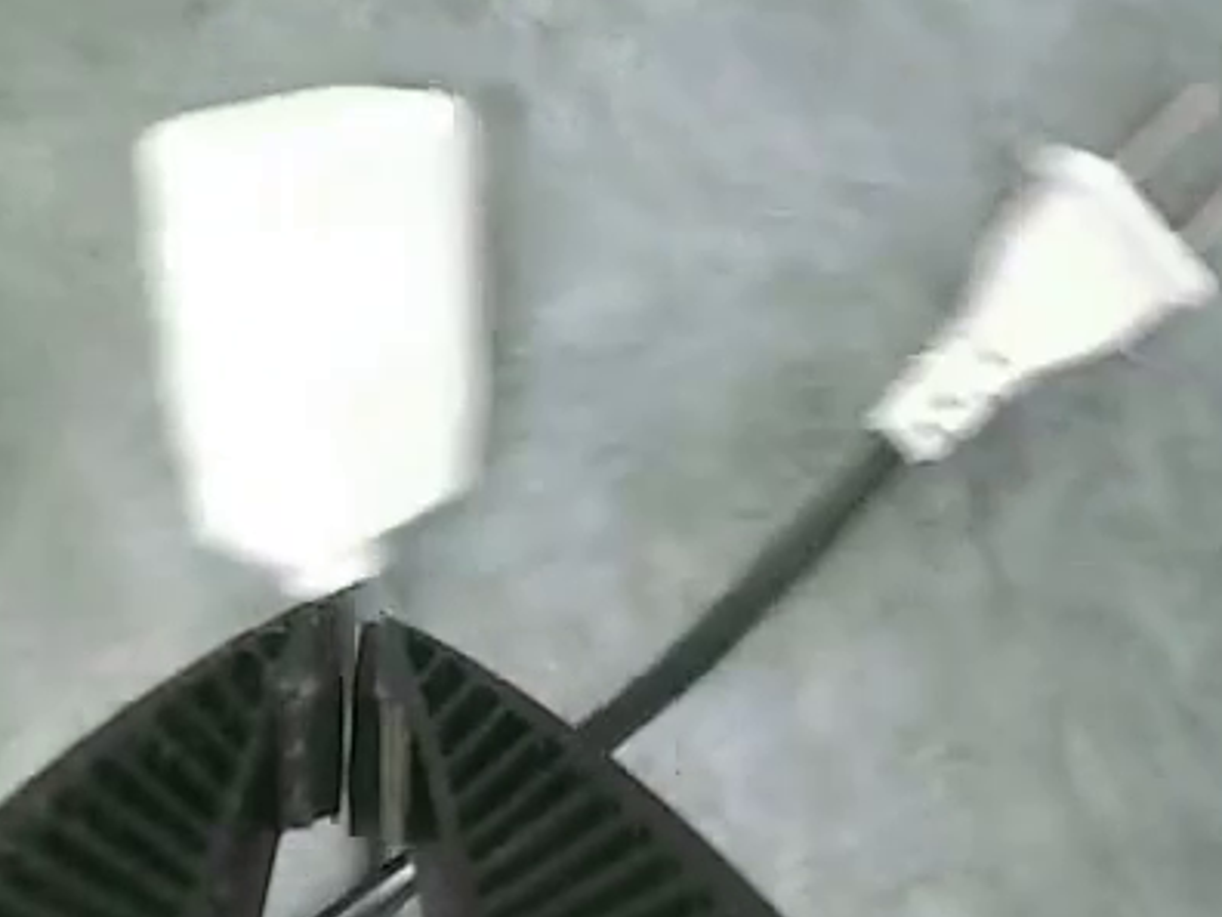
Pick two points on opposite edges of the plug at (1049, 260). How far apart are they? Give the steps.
Real size ≈ 2.4 cm
Endpoints: (1015, 202), (1105, 354)
Size in the image = sqrt((1105 - 1015)^2 + (354 - 202)^2) = 177 px
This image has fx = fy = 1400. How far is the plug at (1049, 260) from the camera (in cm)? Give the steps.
Distance from the camera = focal length * real size / size in the image = 1400 * 2.4 / 177 = 19.0 cm
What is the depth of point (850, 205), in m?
0.20
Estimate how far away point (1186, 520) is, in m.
0.20
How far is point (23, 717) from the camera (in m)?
0.20
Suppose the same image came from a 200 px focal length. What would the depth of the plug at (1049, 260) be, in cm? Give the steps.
Distance from the camera = focal length * real size / size in the image = 200 * 2.4 / 177 = 2.7 cm
